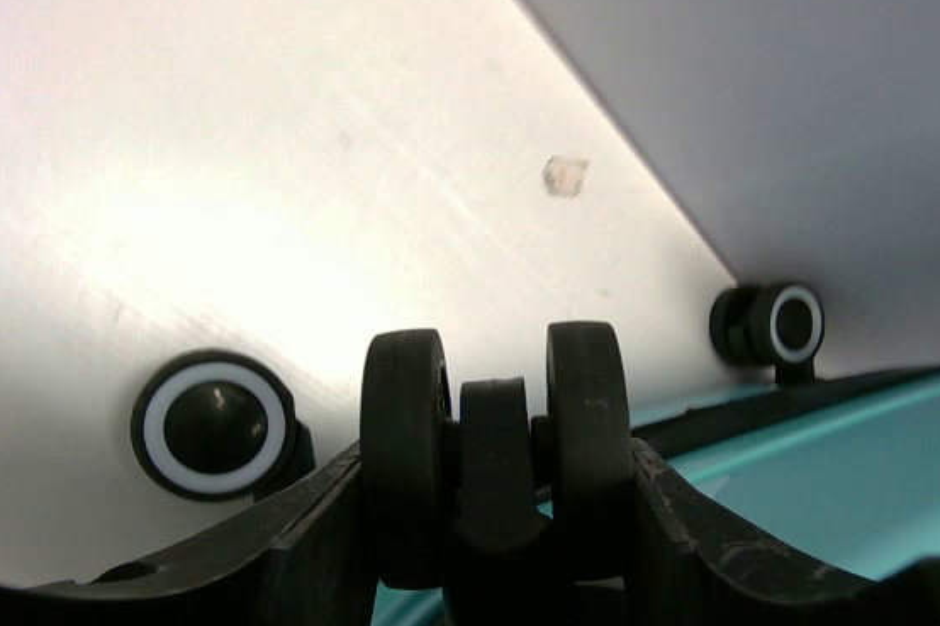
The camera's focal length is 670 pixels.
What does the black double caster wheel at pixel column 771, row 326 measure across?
0.049 m
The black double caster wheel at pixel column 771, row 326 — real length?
0.069 m
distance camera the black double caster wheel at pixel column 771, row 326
0.398 m
